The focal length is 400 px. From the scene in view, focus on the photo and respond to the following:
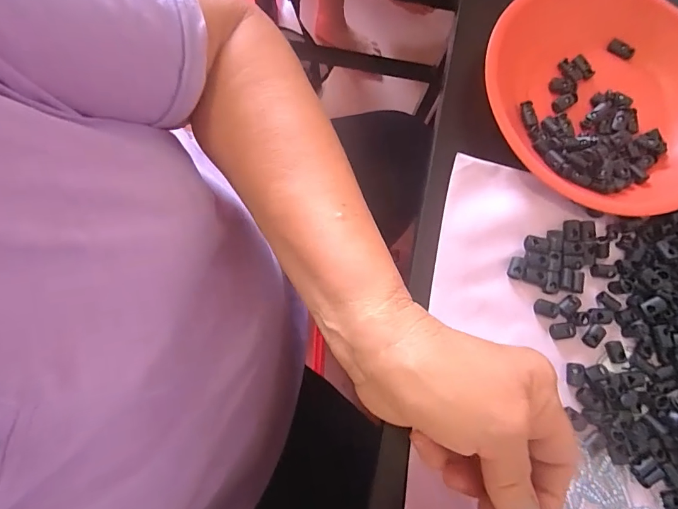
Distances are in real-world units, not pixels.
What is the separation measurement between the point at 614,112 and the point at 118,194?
0.346 m

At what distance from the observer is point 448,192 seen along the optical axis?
286mm

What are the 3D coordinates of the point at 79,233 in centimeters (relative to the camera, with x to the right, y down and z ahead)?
(-10.8, -0.9, 17.2)

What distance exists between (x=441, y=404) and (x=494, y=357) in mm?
34

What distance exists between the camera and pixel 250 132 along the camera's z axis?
0.760ft

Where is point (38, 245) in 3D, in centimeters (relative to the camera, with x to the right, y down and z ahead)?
(-11.6, -0.3, 16.0)

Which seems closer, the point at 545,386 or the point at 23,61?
the point at 23,61

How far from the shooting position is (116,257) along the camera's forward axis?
0.615 ft

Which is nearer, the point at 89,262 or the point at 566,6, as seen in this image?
the point at 89,262

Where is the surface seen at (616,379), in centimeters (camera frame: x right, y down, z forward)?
(18.8, 8.4, 26.3)

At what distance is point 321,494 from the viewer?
19.48 inches

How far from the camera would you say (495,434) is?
0.166 m

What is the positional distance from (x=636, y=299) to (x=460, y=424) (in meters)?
0.193

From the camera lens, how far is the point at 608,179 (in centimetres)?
27.3

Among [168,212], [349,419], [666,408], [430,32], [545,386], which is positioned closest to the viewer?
[545,386]

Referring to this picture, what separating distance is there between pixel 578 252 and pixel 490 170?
0.277 ft

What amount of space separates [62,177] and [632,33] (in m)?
0.413

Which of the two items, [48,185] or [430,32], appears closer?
[48,185]

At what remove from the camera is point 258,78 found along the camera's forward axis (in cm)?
23.4

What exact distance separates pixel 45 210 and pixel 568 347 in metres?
0.304

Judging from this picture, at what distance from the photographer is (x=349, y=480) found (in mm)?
501

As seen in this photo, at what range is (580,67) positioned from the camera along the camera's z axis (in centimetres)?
30.8

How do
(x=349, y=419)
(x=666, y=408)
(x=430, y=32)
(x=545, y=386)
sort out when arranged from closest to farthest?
1. (x=545, y=386)
2. (x=666, y=408)
3. (x=349, y=419)
4. (x=430, y=32)
